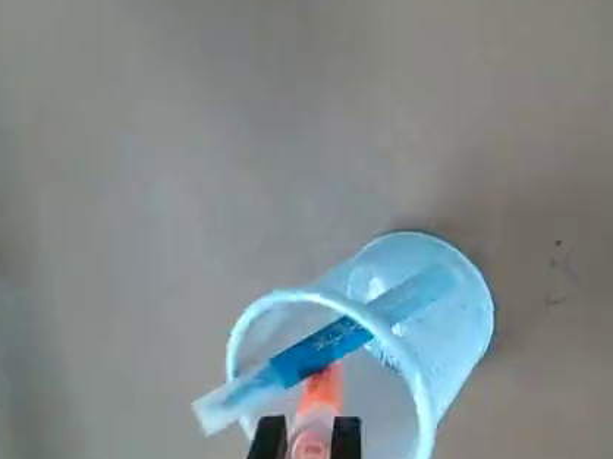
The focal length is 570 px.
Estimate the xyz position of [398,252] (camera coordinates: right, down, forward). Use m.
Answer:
(0.043, 0.011, 0.260)

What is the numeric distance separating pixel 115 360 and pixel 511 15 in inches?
14.37

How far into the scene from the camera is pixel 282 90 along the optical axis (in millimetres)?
304

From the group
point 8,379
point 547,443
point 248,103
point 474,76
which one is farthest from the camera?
point 8,379

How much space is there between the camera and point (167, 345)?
1.329 feet

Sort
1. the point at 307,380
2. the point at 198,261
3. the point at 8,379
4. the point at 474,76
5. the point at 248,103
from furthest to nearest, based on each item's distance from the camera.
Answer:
1. the point at 8,379
2. the point at 198,261
3. the point at 248,103
4. the point at 474,76
5. the point at 307,380

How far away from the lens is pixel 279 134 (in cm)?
31.1

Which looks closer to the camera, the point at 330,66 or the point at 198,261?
the point at 330,66

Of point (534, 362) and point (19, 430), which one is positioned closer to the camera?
point (534, 362)

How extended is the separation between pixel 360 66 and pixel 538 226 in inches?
4.49

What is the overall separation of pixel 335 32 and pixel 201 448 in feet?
1.00

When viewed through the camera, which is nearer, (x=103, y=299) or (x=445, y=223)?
(x=445, y=223)

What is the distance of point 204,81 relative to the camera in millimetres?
330

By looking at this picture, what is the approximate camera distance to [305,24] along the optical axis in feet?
0.94

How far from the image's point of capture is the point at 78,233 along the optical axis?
0.42 metres

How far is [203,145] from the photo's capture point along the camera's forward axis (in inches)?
13.45

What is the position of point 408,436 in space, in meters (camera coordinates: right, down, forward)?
(0.041, 0.082, 0.221)

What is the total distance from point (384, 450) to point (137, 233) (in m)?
0.24

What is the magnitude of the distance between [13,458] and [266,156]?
45.6cm

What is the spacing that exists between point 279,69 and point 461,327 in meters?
0.16

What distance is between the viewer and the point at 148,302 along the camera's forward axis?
405mm

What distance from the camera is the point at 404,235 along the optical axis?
27.9cm

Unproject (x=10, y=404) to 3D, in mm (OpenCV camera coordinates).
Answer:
(-277, 164, 546)
